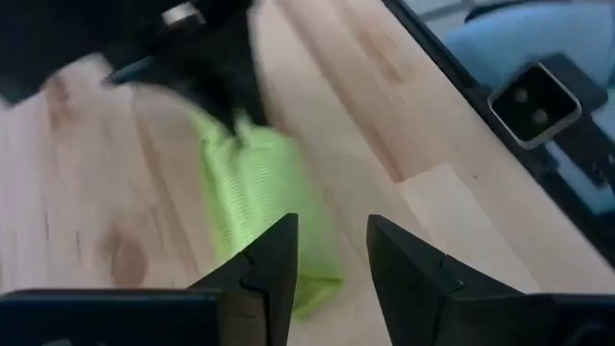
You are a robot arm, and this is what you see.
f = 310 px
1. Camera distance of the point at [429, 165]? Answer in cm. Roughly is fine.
21 cm
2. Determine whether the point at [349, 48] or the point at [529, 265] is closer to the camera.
the point at [529, 265]
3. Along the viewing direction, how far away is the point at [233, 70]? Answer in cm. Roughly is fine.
16 cm
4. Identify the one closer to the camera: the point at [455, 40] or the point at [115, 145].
the point at [115, 145]
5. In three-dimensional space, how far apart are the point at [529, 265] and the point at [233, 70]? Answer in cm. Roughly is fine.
21 cm
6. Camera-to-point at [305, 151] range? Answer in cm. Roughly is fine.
20 cm
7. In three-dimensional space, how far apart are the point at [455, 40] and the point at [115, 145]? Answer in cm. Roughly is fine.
28 cm
